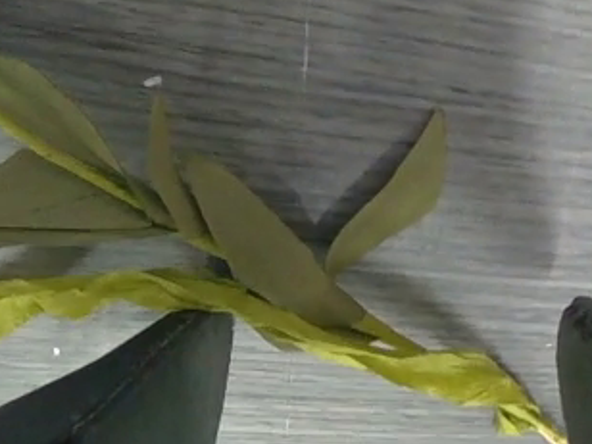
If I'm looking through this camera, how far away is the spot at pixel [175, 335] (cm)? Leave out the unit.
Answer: 12.2
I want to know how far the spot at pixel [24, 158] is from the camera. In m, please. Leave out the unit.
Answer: 0.125
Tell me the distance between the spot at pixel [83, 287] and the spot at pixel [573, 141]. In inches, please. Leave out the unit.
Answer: 3.4
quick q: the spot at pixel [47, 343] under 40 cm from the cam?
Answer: yes
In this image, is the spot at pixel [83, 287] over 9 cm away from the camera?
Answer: yes
